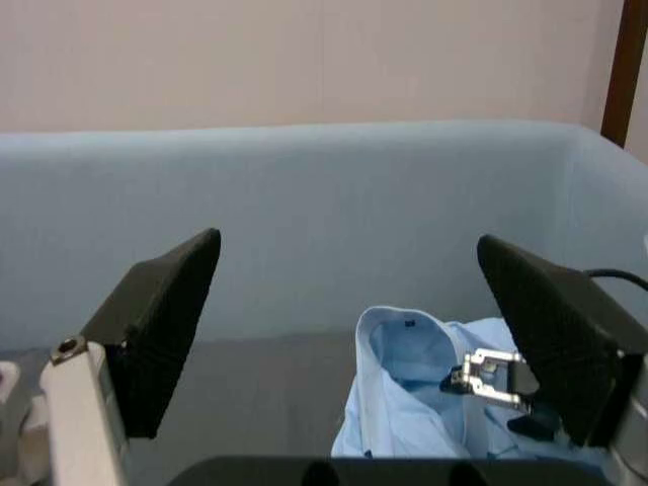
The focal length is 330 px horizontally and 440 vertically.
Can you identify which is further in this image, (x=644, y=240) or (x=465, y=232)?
(x=465, y=232)

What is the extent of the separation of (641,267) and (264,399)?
2.405 feet

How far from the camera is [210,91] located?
0.811 m

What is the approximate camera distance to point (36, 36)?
2.469 feet

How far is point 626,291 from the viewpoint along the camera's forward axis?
0.647 m

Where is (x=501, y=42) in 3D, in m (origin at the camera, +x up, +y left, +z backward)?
(0.393, -0.467, -0.836)

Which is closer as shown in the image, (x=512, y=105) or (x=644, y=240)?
(x=644, y=240)

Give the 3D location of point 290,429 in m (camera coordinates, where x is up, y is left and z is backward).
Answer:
(-0.221, 0.049, -0.525)

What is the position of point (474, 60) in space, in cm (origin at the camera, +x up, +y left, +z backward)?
(36.0, -39.8, -84.2)

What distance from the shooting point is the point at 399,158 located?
76.3cm

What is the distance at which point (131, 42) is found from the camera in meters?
0.771

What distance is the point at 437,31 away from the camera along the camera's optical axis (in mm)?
821

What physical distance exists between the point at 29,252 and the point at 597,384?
3.195 ft

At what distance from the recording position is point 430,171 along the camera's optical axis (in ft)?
2.539

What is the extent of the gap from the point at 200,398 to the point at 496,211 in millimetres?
734

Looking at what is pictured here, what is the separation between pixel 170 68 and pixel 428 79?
64.7cm

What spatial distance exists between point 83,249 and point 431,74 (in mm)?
899

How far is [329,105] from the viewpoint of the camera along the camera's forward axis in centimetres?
84.1

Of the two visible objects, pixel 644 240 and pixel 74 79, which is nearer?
pixel 644 240

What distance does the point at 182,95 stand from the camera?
0.807 meters

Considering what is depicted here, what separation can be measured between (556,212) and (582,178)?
8.0cm
